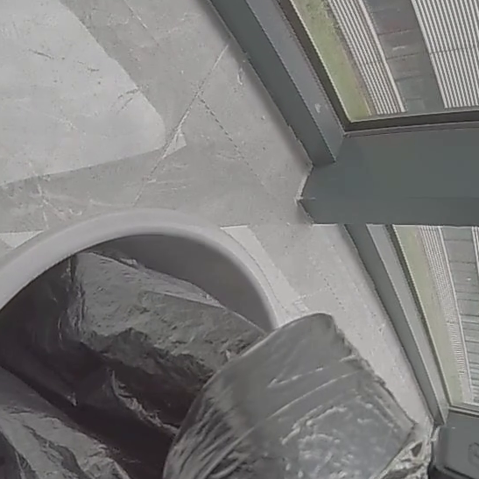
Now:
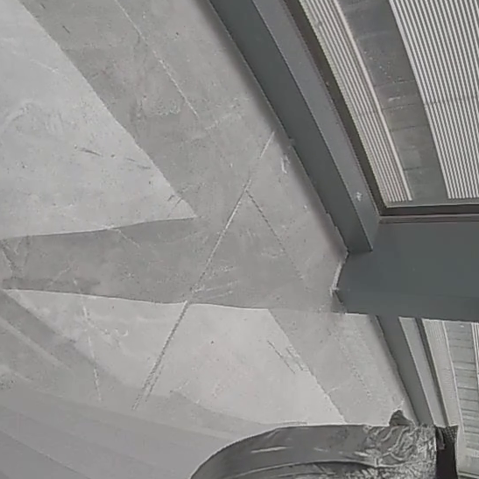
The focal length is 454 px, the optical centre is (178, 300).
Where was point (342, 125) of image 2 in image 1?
[297, 40]
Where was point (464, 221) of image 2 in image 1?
[435, 131]
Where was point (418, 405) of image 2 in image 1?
[399, 325]
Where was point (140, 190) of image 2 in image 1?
[90, 89]
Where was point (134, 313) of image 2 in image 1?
[87, 196]
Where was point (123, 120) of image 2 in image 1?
[73, 29]
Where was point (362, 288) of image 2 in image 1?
[327, 196]
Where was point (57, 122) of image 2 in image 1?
[12, 29]
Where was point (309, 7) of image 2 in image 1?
out of view
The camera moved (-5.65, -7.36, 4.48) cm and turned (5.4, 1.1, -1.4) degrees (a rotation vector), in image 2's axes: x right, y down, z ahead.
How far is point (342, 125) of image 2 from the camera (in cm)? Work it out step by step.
In image 1: (297, 40)
Lens distortion: too large to triangulate
Depth by eye: about 57.8 cm
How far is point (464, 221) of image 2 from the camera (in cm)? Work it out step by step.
In image 1: (435, 131)
Lens distortion: too large to triangulate
Depth by eye: about 60.2 cm
